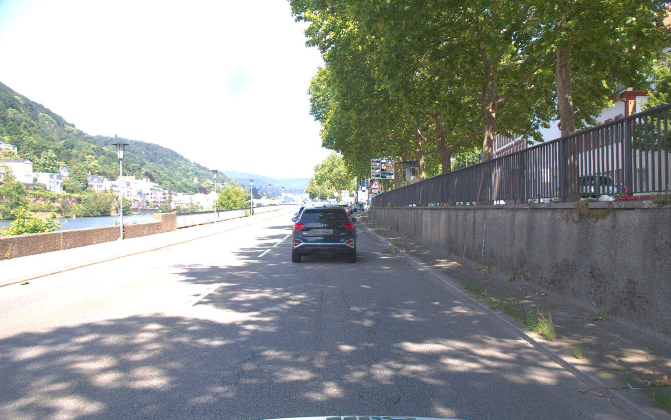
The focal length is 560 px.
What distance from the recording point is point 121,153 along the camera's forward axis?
84.3 ft

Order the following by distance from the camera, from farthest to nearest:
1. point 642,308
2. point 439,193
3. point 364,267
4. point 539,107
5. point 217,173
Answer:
point 217,173 > point 539,107 > point 439,193 > point 364,267 > point 642,308

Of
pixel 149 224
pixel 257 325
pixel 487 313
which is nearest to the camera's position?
pixel 257 325

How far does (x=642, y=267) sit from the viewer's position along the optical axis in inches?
256

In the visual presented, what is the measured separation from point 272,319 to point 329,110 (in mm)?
40032

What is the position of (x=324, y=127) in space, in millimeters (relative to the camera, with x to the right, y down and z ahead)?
(-1396, -6150, 46378)

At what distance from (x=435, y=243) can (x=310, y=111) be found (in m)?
30.9

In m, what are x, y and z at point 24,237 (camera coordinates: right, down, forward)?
(-9.99, 0.92, 17.82)

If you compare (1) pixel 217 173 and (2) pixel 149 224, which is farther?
(1) pixel 217 173

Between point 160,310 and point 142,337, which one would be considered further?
point 160,310

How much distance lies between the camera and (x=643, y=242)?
649 centimetres

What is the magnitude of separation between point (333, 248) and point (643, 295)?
906 cm

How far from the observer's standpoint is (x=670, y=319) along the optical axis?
5954 mm

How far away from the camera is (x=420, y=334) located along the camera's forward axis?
6819 mm

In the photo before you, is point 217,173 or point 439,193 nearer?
point 439,193

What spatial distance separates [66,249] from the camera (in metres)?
20.5

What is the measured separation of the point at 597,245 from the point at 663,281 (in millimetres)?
1563

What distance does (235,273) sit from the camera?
42.5 feet

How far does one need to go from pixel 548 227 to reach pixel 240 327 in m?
5.36

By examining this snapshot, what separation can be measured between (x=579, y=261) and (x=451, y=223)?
8756 millimetres

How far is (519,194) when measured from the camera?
11275 mm

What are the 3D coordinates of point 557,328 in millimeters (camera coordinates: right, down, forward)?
(2378, 1271, 6194)

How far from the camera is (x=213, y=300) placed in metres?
9.07
